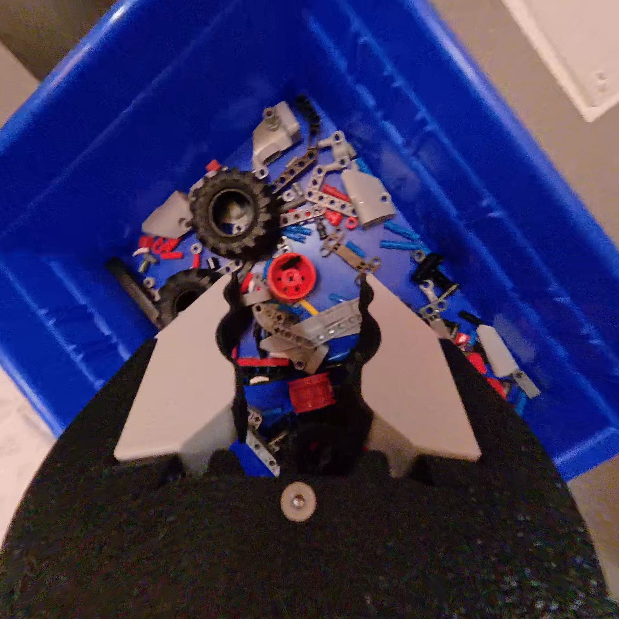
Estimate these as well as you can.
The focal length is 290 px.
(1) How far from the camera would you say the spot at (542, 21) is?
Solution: Roughly 17.8 cm.
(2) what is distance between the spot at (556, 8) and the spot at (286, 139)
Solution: Roughly 18.1 cm.
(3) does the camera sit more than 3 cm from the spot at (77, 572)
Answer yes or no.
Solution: Yes.
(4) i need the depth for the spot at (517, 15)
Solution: Roughly 17.9 cm.
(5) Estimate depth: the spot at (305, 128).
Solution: Roughly 19.4 cm.
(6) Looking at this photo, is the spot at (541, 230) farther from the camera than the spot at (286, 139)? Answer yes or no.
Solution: No.
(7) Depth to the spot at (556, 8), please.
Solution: Roughly 17.7 cm.
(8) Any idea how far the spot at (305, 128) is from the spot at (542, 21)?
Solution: Roughly 15.6 cm.
